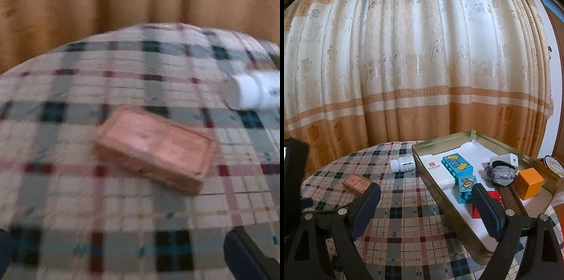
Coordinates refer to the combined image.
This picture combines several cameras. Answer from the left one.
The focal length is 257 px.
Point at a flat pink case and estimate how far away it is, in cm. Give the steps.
Pixel: (156, 148)
Endpoints: (103, 125), (210, 168)
Span in pixels = sqrt((210 - 103)**2 + (168 - 125)**2) = 115 px
Real span ~ 7.3 cm
Depth = focal length * real span / span in pixels = 257 * 7.3 / 115 = 16.3 cm
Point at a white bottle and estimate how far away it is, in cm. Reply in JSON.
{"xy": [260, 89], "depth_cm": 17.9}
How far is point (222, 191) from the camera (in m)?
0.152
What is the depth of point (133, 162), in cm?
15.6
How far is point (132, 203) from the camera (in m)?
0.149
